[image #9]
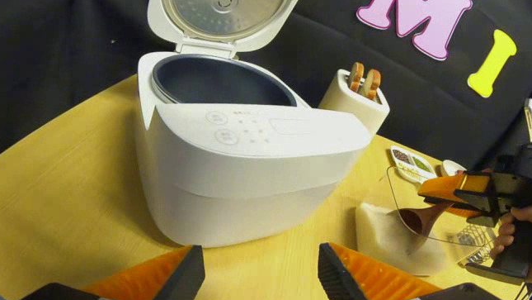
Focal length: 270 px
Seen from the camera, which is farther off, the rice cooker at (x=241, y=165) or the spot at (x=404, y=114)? spot at (x=404, y=114)
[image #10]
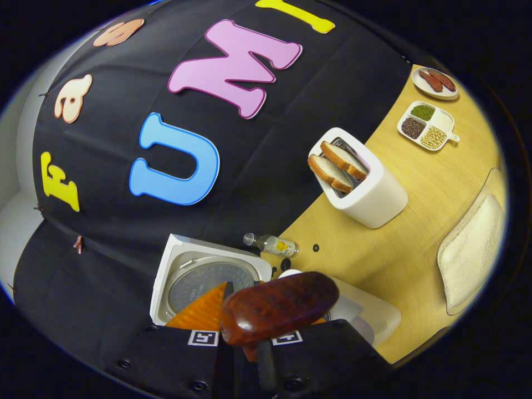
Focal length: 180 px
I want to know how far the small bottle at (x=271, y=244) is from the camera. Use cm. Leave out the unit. 50.7
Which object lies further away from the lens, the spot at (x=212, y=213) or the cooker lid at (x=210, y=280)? spot at (x=212, y=213)
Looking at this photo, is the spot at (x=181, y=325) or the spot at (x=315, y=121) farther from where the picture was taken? spot at (x=315, y=121)
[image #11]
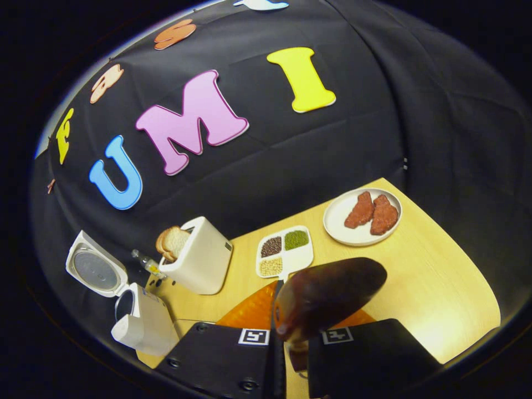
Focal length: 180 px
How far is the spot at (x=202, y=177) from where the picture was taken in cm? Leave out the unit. 61.3
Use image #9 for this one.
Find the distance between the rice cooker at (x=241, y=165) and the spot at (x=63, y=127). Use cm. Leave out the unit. 36.9
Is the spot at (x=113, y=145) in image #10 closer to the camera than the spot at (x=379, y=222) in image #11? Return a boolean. False
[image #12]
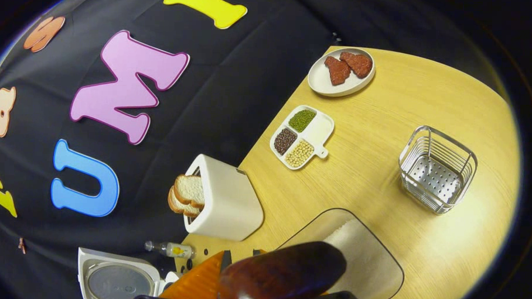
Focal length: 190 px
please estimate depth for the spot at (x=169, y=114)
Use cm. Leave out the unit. 53.7
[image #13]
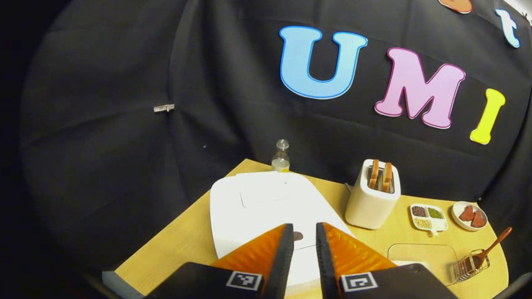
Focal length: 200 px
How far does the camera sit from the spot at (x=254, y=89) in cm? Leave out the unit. 71.6
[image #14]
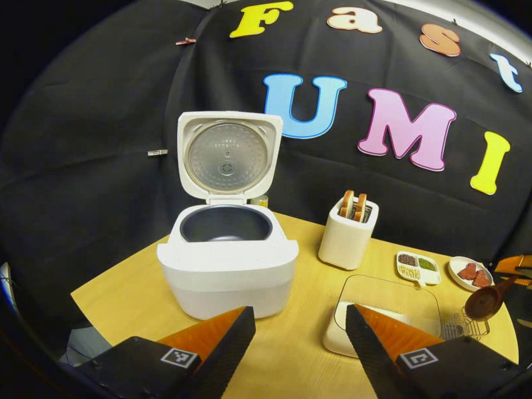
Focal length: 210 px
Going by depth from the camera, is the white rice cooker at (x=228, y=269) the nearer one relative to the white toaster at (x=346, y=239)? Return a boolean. True
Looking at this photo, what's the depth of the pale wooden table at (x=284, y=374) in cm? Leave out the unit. 22.6
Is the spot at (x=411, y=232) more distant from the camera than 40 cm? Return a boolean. True
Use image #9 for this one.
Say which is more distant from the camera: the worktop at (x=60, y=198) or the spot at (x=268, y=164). worktop at (x=60, y=198)
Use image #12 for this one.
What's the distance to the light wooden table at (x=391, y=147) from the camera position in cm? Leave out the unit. 27.8
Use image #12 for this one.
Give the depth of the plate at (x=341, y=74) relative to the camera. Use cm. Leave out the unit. 41.0
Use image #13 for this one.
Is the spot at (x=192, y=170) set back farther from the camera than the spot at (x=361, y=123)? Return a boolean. True
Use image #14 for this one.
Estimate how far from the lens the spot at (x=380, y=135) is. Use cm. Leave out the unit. 61.5
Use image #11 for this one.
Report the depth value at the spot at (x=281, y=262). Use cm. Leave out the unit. 40.2
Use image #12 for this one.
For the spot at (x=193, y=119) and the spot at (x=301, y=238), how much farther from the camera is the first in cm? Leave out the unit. 25.2
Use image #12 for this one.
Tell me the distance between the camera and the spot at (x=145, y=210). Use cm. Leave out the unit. 57.6
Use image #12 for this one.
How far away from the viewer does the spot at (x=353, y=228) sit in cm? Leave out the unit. 25.9
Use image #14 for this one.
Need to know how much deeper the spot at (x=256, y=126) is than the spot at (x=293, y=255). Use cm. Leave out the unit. 14.6
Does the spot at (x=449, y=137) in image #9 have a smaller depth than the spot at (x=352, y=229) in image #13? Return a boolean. False
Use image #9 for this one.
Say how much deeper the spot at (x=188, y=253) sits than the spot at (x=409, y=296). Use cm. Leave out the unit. 5.5
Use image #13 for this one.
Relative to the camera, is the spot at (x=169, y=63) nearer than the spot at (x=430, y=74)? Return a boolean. False
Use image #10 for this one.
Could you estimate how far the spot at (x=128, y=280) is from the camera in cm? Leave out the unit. 63.4
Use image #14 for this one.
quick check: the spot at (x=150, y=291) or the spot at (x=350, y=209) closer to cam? spot at (x=150, y=291)
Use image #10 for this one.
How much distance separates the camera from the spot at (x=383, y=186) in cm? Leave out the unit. 24.6
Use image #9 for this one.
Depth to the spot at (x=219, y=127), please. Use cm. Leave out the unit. 18.9
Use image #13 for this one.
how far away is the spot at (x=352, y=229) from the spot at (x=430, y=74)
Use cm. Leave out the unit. 66.1
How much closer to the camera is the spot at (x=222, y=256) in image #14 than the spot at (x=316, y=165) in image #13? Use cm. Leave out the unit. 47.7
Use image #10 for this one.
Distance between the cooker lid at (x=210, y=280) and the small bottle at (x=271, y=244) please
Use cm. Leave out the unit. 25.0
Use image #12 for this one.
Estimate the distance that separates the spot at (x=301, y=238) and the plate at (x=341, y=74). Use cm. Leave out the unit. 43.5
